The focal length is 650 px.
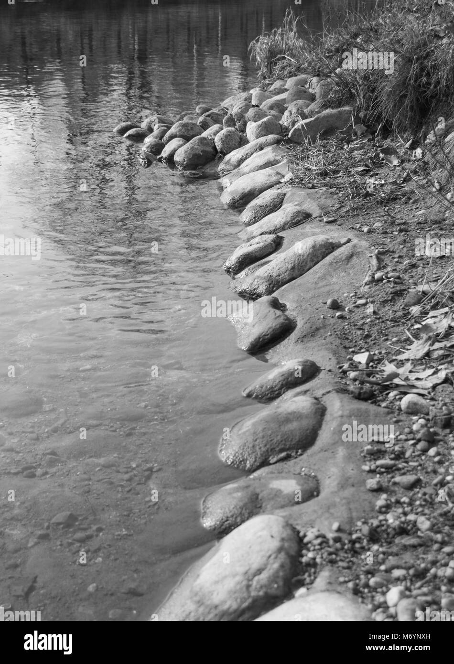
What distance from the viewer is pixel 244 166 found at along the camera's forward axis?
35.6 ft

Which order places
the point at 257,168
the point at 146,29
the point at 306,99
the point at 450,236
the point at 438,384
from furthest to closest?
the point at 146,29 → the point at 306,99 → the point at 257,168 → the point at 450,236 → the point at 438,384

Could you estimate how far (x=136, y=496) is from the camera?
4.27 metres

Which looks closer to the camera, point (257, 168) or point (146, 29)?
point (257, 168)

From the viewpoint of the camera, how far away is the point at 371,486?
379 centimetres

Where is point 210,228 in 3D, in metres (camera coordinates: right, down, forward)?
(-0.22, -1.45, 9.07)

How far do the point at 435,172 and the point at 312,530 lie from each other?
5330mm

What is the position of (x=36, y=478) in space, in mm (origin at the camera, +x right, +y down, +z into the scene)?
(-1312, 1007, 4453)

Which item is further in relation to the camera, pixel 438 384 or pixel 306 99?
pixel 306 99

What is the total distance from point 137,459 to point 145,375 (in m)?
1.16

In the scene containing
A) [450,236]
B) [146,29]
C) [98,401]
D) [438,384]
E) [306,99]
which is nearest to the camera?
[438,384]

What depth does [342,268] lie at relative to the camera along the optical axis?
21.2 feet

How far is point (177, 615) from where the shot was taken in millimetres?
3299

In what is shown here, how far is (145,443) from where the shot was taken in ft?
15.7

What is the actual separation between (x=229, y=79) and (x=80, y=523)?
1770 centimetres

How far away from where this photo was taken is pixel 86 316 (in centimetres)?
668

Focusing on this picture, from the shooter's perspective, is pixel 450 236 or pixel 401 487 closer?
pixel 401 487

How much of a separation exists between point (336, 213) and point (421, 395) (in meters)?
3.77

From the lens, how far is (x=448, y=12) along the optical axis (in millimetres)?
8492

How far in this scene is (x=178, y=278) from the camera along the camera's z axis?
752cm

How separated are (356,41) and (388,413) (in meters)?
8.73

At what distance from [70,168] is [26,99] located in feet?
21.8

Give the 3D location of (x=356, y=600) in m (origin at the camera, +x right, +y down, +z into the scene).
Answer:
(0.61, 1.26, 3.04)
